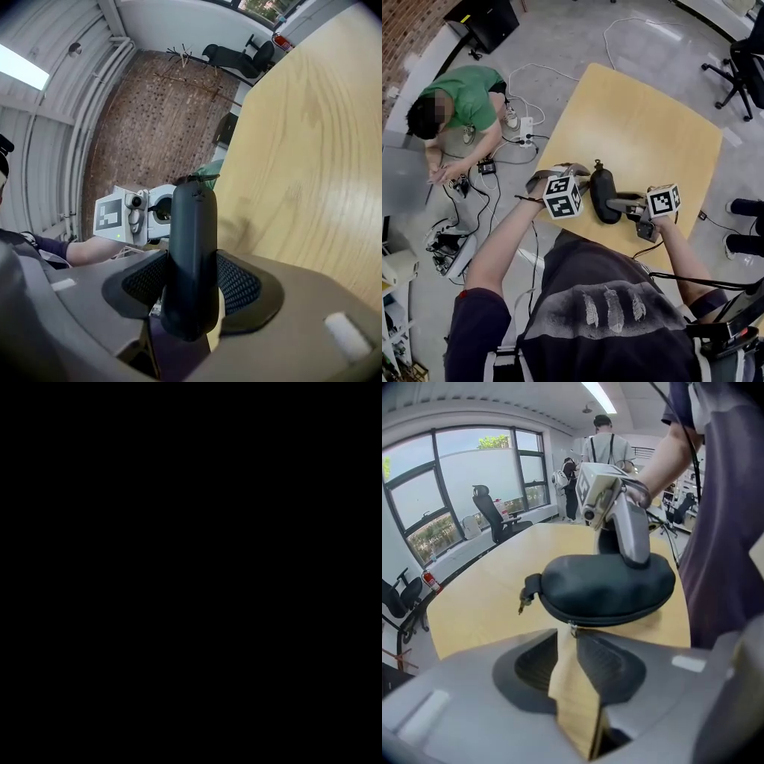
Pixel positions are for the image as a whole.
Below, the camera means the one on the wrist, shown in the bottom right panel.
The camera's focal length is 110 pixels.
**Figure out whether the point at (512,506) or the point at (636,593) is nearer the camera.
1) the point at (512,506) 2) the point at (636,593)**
2) the point at (636,593)

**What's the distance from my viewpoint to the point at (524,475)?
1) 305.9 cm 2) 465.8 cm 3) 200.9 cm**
3) 200.9 cm

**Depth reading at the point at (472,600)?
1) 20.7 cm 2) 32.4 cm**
1) 20.7 cm

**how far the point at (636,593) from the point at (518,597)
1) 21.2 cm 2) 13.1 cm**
1) 21.2 cm

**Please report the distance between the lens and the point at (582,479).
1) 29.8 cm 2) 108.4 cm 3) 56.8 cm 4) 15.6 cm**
4) 15.6 cm

